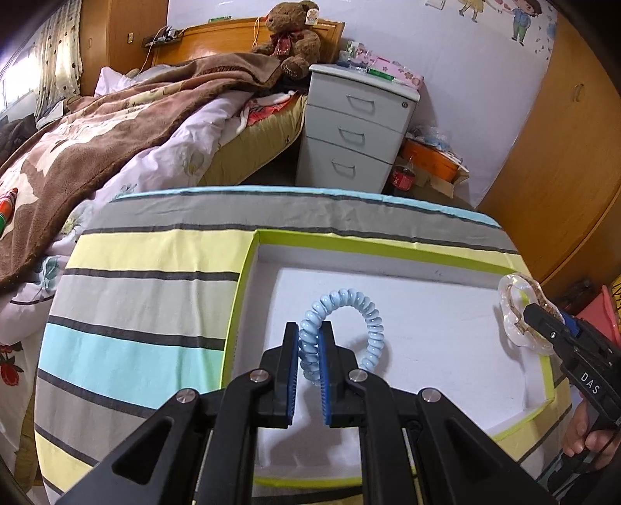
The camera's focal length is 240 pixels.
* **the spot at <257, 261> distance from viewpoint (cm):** 17
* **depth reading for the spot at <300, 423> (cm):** 12
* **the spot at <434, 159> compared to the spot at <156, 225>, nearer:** spot at <156, 225>
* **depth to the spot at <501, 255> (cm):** 25
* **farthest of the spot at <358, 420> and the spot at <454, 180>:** spot at <454, 180>
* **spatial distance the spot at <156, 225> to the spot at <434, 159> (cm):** 114
